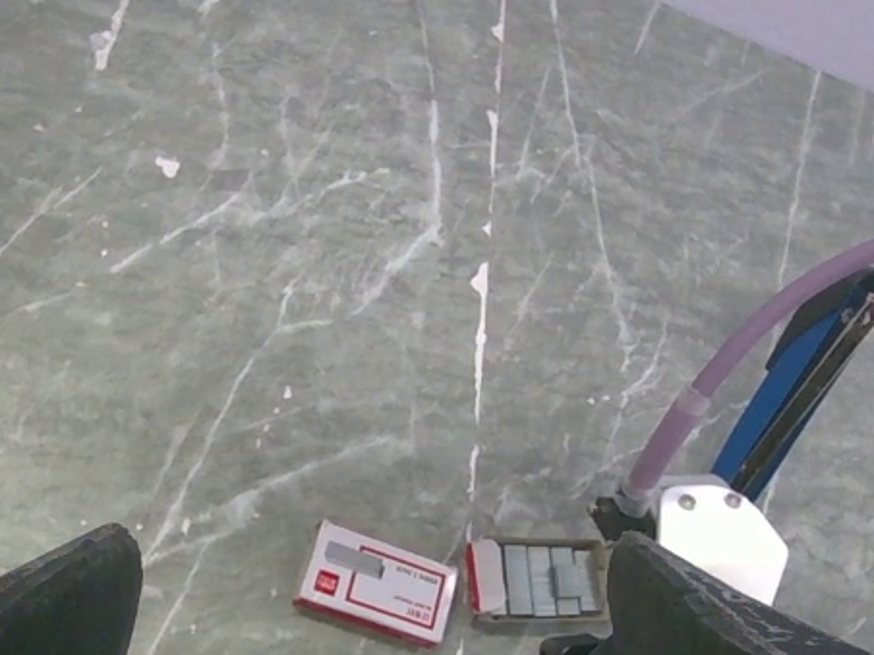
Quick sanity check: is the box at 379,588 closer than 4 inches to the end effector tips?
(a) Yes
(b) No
(b)
